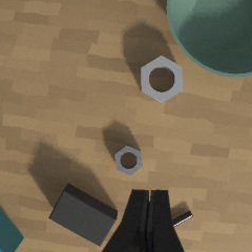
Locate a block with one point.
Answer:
(84, 214)

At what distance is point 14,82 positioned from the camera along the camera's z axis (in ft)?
1.106

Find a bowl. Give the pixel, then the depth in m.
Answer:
(230, 13), 0.322 m

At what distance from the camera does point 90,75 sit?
335 millimetres

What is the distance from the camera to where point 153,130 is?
33.9 cm

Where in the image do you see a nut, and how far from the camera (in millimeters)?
(175, 74), 313 millimeters

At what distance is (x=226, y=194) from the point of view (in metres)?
0.344
